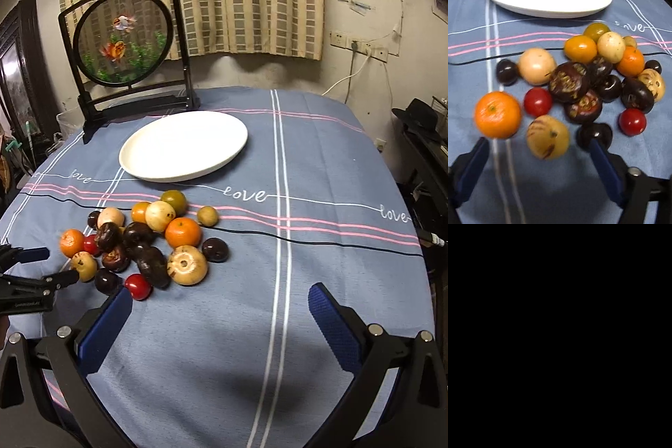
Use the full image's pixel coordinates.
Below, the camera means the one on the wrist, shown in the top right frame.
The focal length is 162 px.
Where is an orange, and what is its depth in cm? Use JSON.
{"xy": [497, 114], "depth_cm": 13.6}
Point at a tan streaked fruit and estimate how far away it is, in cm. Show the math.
Position in the image: (547, 137)
Edge pixels: (526, 137), (569, 137)
Size in pixels = 569 - 526 = 43 px
Physical size: about 3.9 cm
Depth = focal length * physical size / size in pixels = 162 * 3.9 / 43 = 14.7 cm
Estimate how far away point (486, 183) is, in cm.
13.3
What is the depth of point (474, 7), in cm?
25.6
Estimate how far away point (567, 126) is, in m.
0.169
